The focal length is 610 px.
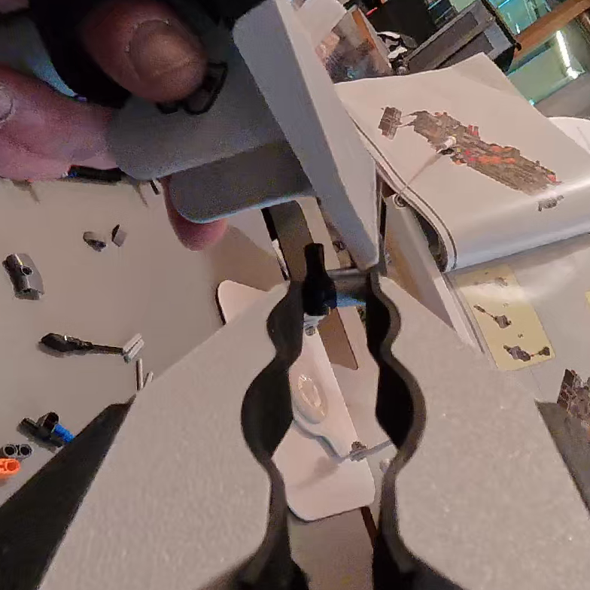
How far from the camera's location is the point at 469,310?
18.42 inches

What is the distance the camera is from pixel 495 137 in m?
0.55

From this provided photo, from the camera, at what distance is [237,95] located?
159 millimetres

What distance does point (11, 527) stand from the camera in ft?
0.24

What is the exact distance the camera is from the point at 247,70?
0.522ft

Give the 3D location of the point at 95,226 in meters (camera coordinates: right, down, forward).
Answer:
(-0.142, -0.047, 0.458)

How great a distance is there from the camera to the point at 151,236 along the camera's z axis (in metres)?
0.51

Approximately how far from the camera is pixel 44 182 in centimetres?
43.5

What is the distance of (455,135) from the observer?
0.55m

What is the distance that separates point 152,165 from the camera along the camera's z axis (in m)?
0.16
